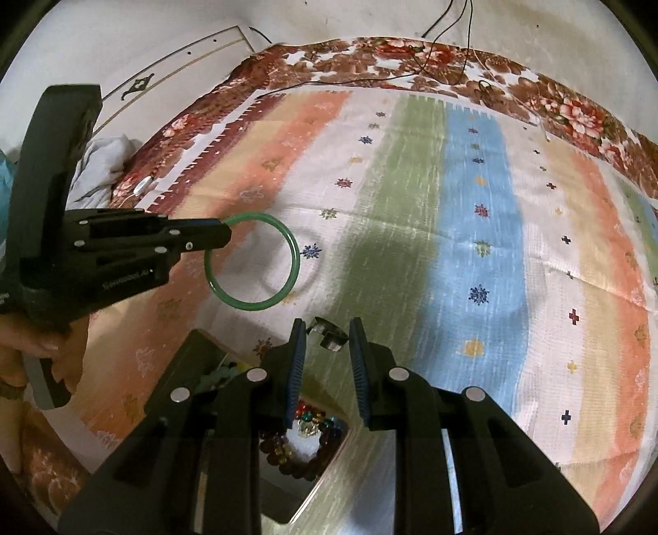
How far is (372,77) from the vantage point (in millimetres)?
552

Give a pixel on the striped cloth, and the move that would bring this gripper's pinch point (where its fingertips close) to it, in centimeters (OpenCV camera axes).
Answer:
(472, 230), offset (17.3, -8.0, 14.0)

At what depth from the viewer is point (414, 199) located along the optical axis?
307mm

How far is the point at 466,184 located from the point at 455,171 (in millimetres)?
30

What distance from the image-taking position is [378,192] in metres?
0.322

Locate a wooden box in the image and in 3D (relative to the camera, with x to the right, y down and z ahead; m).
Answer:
(197, 350), at (-0.109, 0.069, 0.181)

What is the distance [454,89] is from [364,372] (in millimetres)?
720

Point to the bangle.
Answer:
(293, 251)

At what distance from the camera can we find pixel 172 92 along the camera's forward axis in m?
0.617

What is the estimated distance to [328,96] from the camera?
0.507 m

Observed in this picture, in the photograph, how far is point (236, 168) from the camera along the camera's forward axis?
0.402 m

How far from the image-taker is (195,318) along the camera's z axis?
252 mm

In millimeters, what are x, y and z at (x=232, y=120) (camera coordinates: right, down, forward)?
(-243, -367, 526)

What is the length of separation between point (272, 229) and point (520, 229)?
0.323m

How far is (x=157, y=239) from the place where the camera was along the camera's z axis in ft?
0.373

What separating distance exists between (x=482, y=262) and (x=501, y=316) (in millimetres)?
66

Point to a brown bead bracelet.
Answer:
[287,450]

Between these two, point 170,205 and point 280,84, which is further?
point 280,84

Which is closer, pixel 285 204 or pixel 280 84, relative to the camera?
pixel 285 204

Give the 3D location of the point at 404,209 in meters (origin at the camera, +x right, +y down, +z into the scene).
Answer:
(0.094, -0.071, 0.301)

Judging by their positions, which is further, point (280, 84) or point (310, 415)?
point (280, 84)
